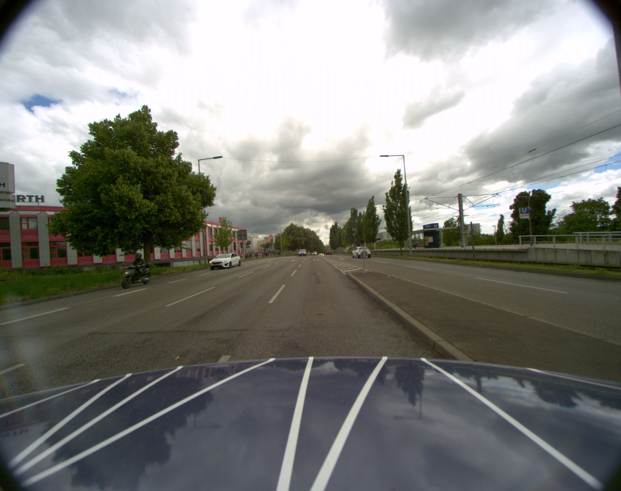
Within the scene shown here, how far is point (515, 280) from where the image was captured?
882 centimetres

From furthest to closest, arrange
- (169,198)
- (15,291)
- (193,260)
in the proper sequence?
(193,260), (169,198), (15,291)

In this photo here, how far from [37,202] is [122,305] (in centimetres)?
3282

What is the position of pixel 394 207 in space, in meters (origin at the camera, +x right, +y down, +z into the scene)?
(9.78, -4.79, 25.79)

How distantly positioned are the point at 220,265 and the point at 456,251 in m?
24.8

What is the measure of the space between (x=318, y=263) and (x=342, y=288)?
13.8 metres

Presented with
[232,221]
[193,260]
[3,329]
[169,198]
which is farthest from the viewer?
[232,221]

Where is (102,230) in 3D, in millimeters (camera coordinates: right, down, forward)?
(-12856, -1089, 13420)

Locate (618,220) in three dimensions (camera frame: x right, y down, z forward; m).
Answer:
(38.01, -3.40, 27.01)

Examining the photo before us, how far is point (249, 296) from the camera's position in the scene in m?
7.82

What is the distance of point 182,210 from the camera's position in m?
15.2

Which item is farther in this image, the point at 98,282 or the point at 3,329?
the point at 98,282

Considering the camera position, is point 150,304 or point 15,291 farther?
point 15,291

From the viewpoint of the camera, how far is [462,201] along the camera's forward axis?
25673 mm

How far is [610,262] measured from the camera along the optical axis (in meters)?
12.3

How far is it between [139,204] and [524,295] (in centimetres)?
1738

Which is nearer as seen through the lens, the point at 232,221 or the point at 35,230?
the point at 35,230

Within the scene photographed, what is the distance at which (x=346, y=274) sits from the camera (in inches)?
496

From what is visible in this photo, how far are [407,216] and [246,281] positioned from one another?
20953 mm

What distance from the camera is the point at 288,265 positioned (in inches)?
855

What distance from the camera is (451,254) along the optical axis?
2527cm

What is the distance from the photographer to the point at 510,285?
8048mm

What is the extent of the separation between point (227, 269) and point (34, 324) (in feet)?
47.2
